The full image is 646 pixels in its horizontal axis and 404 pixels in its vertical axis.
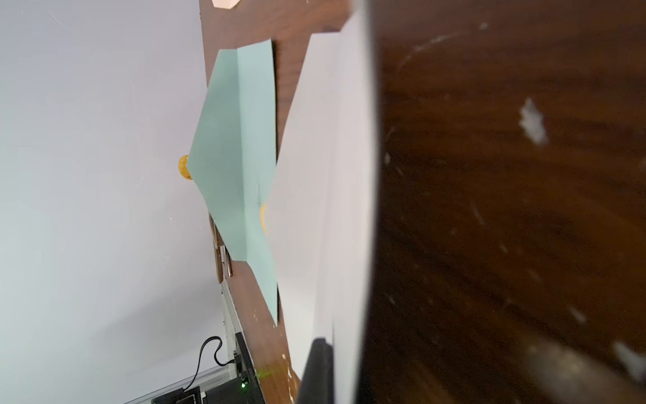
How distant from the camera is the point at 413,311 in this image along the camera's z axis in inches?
4.34

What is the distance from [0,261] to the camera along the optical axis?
48.4 centimetres

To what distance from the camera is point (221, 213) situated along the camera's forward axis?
1.049 feet

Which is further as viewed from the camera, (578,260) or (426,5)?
(426,5)

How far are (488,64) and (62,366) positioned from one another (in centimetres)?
83.4

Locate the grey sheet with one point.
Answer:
(327,161)

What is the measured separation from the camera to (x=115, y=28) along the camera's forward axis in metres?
0.468

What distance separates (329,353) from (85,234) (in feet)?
2.073

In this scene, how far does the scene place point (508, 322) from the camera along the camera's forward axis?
77 millimetres

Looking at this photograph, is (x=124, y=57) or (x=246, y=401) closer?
(x=246, y=401)

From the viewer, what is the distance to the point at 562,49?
0.059 meters

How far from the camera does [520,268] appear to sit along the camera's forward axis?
0.239ft

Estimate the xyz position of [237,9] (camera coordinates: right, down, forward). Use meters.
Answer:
(-0.087, -0.183, 0.278)

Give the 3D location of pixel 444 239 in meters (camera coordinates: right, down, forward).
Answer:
(0.041, 0.012, 0.094)

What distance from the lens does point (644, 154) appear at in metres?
0.050

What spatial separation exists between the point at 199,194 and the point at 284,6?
49.0 centimetres

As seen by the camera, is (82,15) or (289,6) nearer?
(289,6)

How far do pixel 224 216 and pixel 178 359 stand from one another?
1.760ft
